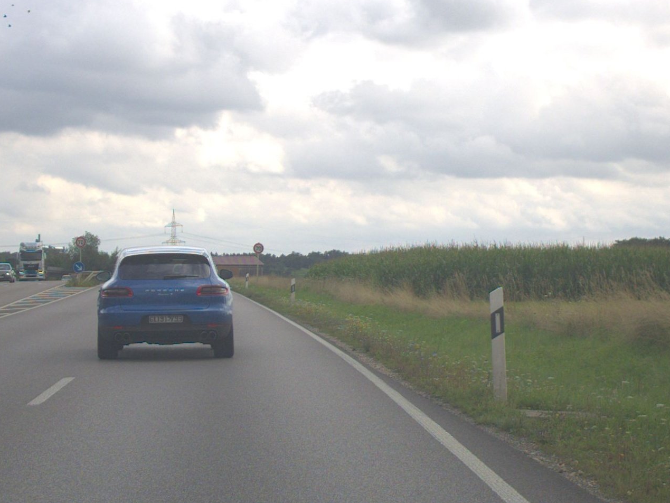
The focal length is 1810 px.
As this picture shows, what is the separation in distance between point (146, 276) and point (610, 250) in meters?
55.2

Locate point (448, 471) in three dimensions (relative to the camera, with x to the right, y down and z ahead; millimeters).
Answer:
(742, 1430, 11897)

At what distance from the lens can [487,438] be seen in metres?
13.8

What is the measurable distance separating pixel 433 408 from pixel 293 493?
604 cm

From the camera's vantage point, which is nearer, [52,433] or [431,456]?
[431,456]

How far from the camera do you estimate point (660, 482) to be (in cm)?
1112

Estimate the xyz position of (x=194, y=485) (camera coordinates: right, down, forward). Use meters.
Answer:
(-0.88, 1.45, 11.26)

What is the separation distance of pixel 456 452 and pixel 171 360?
12.1m

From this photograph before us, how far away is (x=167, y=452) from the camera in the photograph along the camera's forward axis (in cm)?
1303

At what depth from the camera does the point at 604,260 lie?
7500cm

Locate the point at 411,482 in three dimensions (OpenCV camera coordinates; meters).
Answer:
(0.47, 1.42, 11.24)

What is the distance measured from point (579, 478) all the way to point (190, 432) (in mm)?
3968

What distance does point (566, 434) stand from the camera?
14.0 m

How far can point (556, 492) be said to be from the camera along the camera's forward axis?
10.8m

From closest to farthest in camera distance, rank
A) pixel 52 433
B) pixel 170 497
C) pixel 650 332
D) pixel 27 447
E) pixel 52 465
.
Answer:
pixel 170 497
pixel 52 465
pixel 27 447
pixel 52 433
pixel 650 332

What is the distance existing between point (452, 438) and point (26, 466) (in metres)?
3.41

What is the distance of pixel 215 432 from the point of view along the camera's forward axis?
47.3 ft

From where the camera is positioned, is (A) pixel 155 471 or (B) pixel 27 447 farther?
(B) pixel 27 447

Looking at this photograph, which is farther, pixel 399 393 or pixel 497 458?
pixel 399 393

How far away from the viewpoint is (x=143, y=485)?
11.3 meters

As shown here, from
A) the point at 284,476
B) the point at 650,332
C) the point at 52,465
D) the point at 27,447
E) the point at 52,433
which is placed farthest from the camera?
the point at 650,332

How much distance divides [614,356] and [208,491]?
13.4 meters

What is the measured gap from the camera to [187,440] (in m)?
13.8
